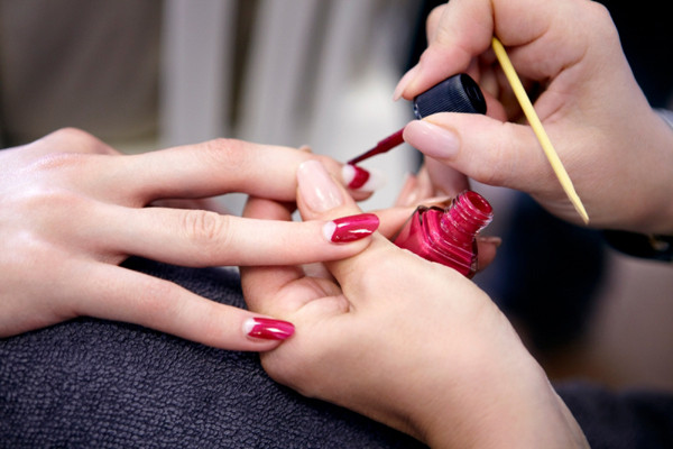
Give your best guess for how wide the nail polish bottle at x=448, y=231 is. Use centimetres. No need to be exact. I'd say 3 cm.
